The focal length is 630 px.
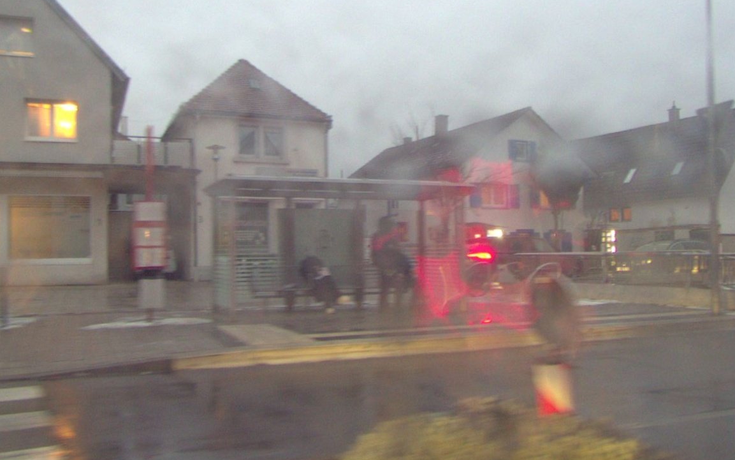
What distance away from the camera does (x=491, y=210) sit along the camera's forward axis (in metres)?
31.9

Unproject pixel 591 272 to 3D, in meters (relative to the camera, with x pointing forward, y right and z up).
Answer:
(18.67, 6.30, -1.16)

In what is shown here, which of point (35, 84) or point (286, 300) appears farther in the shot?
point (35, 84)

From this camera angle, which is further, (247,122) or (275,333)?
(247,122)

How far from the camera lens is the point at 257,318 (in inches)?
399

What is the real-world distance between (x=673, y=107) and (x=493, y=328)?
41785 mm

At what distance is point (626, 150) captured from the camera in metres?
47.0

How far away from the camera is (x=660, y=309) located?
37.7 ft

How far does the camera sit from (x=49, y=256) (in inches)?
820

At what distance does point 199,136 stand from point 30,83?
6.16 metres

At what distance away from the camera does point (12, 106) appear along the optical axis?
2034cm

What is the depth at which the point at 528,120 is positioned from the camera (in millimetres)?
33215

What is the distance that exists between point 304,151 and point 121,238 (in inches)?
375

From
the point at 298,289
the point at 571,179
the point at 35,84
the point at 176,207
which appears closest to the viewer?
the point at 298,289

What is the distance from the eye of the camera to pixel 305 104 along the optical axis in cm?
2590

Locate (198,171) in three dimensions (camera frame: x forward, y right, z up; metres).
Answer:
(23.71, -6.54, 2.19)

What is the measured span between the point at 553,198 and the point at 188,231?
17.6m

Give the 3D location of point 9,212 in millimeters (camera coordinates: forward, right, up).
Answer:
(20398, -12306, 583)

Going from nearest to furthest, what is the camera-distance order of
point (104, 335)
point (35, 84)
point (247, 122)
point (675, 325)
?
point (104, 335)
point (675, 325)
point (35, 84)
point (247, 122)

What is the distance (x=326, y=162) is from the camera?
26.3 m

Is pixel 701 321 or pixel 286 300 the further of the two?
pixel 286 300

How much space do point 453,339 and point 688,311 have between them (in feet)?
22.1

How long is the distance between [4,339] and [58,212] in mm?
14454
